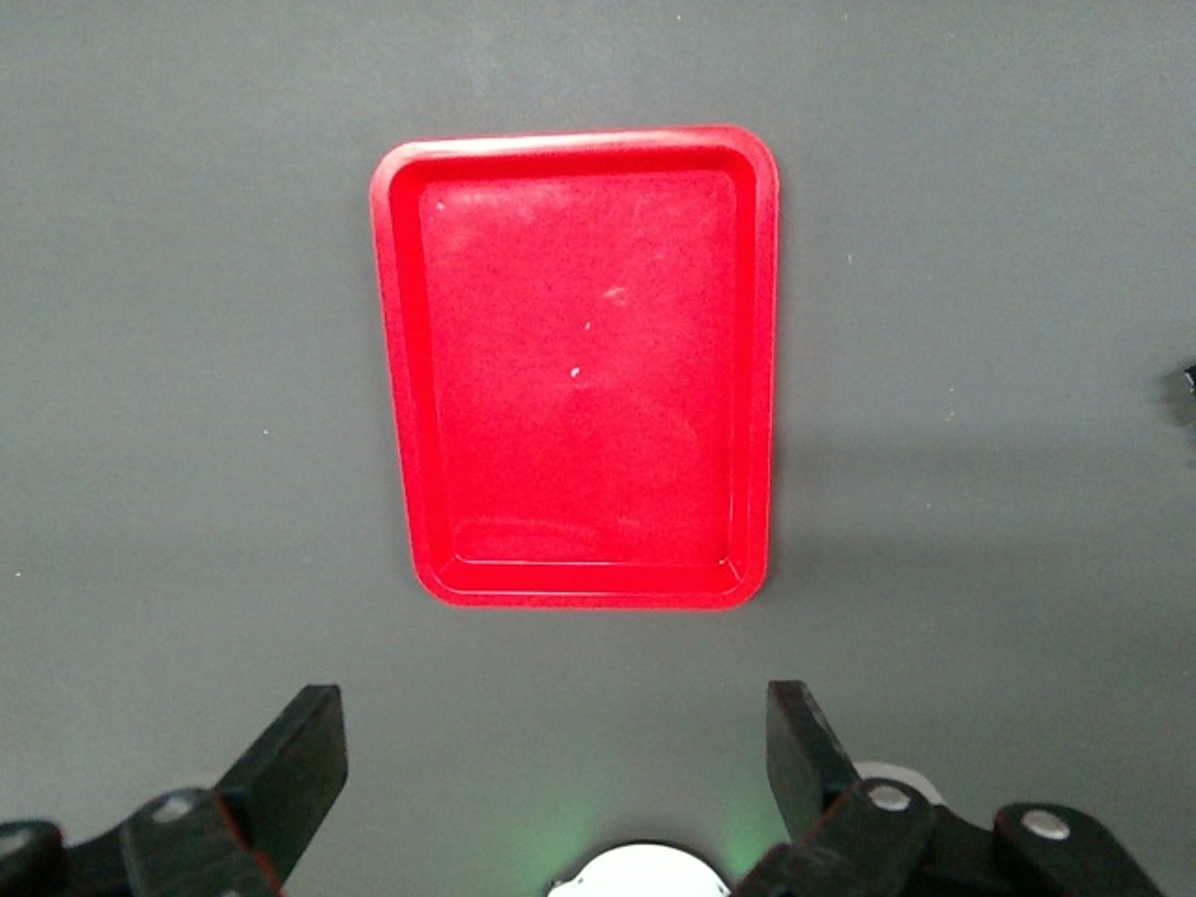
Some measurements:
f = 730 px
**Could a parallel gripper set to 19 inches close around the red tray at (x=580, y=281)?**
Yes.

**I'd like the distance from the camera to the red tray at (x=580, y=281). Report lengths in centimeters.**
50.5

